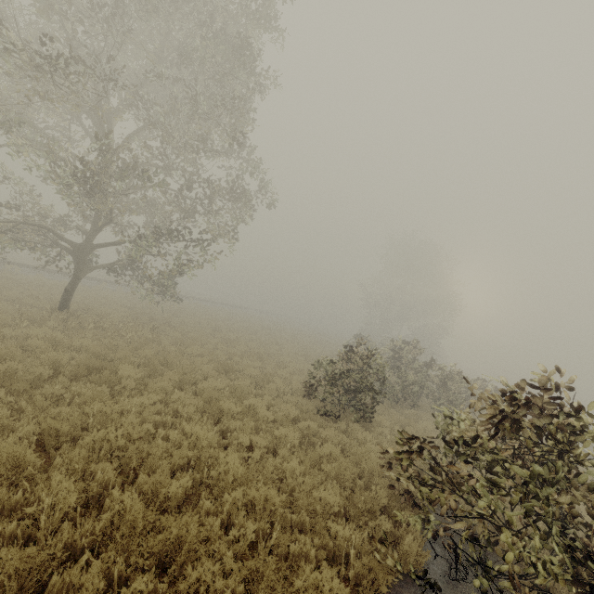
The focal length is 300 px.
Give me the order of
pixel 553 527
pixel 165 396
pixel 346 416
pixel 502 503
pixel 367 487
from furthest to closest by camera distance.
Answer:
pixel 346 416, pixel 165 396, pixel 367 487, pixel 502 503, pixel 553 527

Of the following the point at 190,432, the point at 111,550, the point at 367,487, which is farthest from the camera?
the point at 367,487

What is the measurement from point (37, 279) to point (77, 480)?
24.1 meters

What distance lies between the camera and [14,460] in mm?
4383

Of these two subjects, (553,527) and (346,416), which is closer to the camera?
(553,527)

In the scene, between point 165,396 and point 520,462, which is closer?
point 520,462

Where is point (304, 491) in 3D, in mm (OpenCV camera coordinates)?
(150, 3701, 5652)

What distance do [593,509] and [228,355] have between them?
13427 mm

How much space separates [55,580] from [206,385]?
675 centimetres

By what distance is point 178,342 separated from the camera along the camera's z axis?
15062mm

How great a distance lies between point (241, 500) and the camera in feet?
16.6

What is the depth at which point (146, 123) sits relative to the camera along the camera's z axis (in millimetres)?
12992

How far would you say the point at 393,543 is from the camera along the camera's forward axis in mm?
5609

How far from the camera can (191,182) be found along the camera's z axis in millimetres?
14586

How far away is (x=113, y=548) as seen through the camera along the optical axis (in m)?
3.52

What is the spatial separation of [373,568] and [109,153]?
13.2 meters

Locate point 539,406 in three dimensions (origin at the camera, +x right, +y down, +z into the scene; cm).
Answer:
(353, 159, 432)

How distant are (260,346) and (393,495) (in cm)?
1518

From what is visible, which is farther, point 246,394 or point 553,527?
point 246,394

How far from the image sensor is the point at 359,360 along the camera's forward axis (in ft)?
33.9

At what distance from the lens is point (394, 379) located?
15.0 meters
